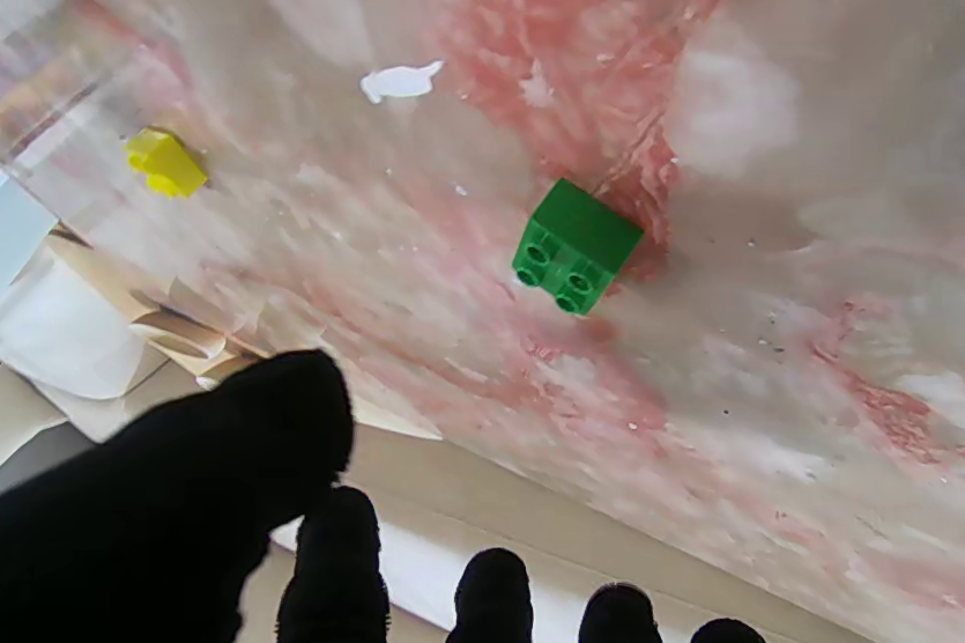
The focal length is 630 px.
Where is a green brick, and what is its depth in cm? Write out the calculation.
Position in the image: (574, 245)
Opposite edges: (529, 220), (615, 278)
Apparent span = sqrt((615 - 529)**2 + (278 - 220)**2) = 104 px
Real span ~ 3.1 cm
Distance = focal length * real span / apparent span = 630 * 3.1 / 104 = 18.8 cm
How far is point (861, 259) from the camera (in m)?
0.16
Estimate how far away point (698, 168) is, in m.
0.16
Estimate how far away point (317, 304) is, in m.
0.42
